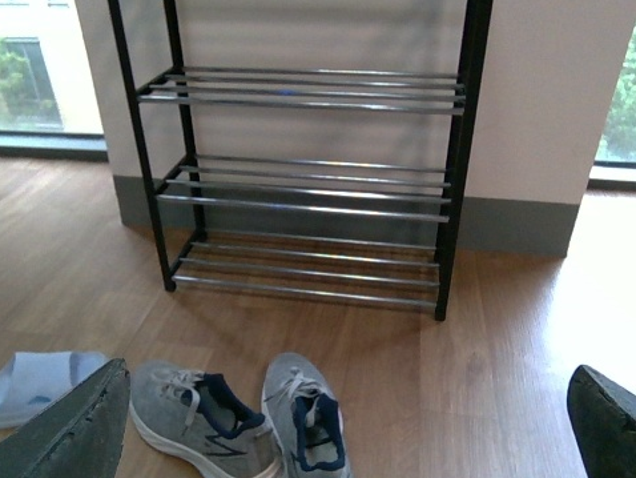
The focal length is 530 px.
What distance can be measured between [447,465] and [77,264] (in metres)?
0.791

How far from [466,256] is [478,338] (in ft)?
0.876

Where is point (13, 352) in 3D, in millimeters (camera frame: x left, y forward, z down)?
(490, 832, 183)

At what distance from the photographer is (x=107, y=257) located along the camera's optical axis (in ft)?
3.544

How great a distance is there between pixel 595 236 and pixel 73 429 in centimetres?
128.2

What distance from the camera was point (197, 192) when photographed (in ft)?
3.602

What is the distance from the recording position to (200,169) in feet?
3.522

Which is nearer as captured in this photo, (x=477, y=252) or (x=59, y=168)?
(x=477, y=252)

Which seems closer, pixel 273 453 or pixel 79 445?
pixel 79 445

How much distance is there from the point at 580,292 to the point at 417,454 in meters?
0.510

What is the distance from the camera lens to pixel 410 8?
2.731 ft

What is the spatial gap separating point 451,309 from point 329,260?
26.7 cm

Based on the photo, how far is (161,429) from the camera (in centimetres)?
65.9

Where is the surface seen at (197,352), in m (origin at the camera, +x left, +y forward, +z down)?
(0.193, 0.838, 0.181)

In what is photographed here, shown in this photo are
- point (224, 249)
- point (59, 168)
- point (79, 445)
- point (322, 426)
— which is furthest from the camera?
point (59, 168)

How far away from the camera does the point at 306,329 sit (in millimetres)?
892

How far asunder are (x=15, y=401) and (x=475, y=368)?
2.189 ft

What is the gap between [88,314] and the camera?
914 millimetres

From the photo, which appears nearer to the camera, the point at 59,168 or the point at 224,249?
the point at 224,249

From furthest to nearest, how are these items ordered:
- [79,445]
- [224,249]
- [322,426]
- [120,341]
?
[224,249] → [120,341] → [322,426] → [79,445]

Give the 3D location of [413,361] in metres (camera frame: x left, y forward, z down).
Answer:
(-0.149, 0.827, 0.192)

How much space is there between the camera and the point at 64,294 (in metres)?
0.964

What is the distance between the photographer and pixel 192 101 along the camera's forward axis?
0.830 metres
